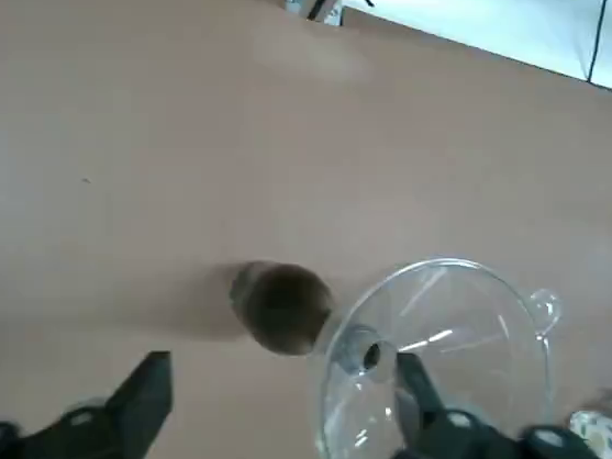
**Point to the funnel, then give the depth in inches.**
(438, 362), 14 inches

